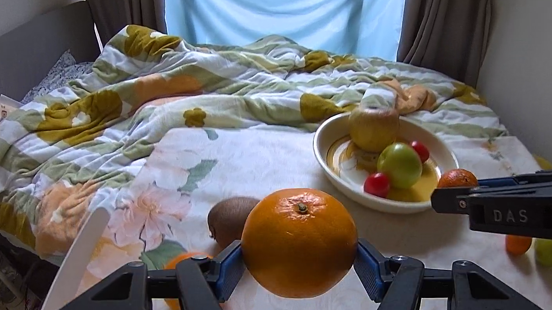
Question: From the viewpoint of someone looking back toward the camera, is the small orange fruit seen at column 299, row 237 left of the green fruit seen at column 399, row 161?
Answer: No

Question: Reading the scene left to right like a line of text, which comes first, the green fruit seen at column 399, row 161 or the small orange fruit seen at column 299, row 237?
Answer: The small orange fruit

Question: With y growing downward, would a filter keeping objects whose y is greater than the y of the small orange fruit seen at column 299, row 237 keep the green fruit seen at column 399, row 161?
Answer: No

